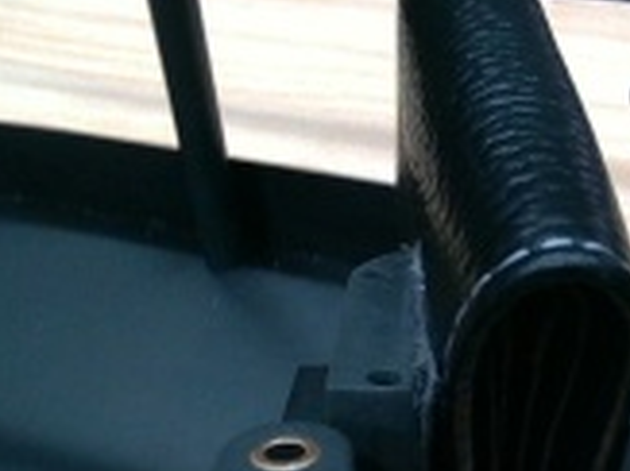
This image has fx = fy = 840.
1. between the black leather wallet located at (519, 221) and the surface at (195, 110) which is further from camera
the surface at (195, 110)
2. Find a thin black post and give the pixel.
(171, 25)
